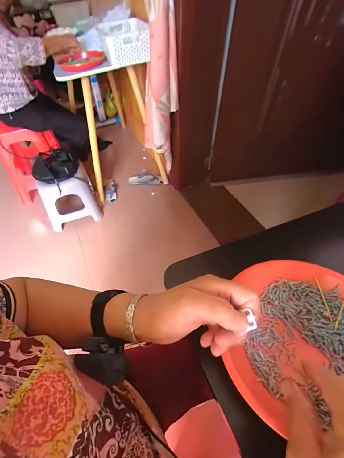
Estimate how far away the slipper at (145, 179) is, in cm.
166.4
